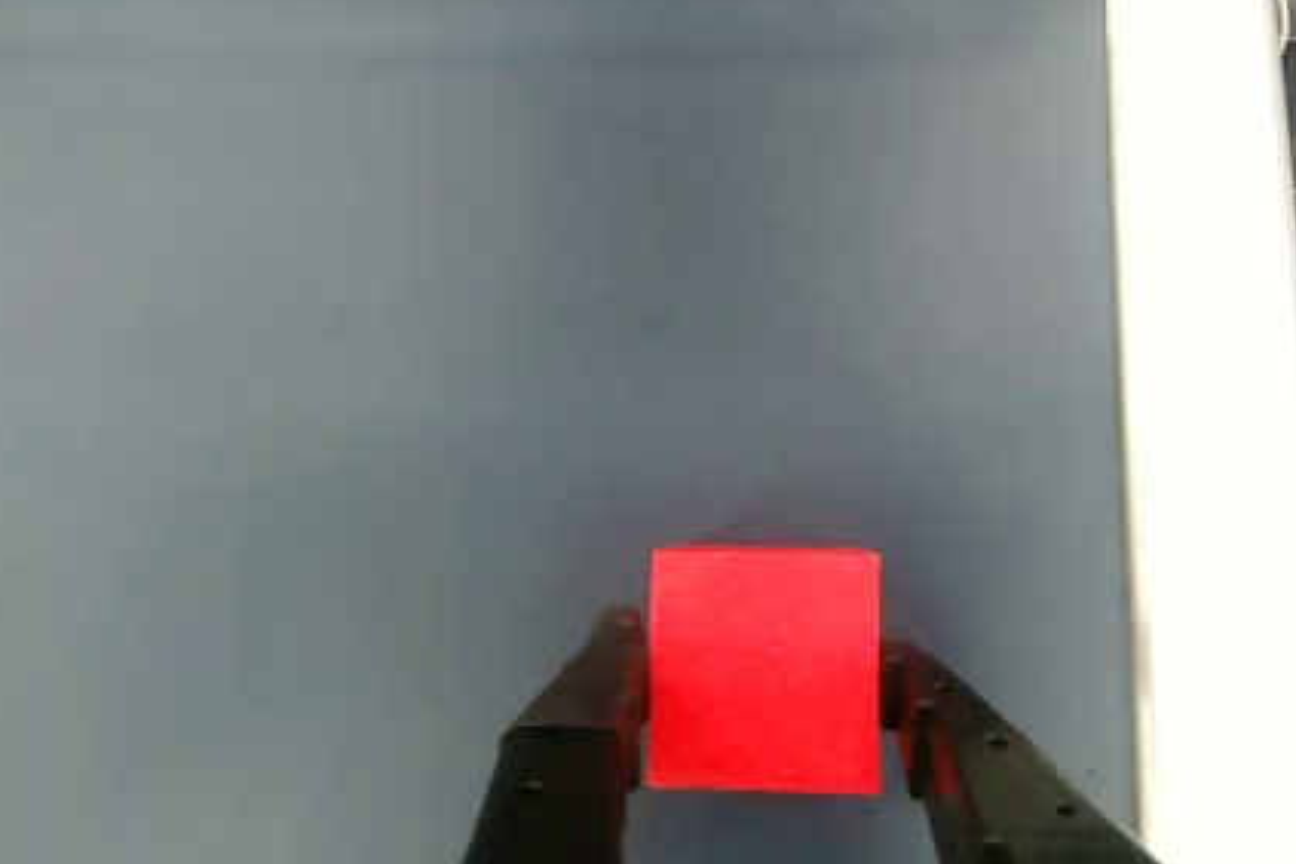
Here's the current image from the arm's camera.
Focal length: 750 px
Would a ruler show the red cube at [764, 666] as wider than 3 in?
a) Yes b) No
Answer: b) No
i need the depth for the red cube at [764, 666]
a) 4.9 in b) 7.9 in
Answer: a) 4.9 in
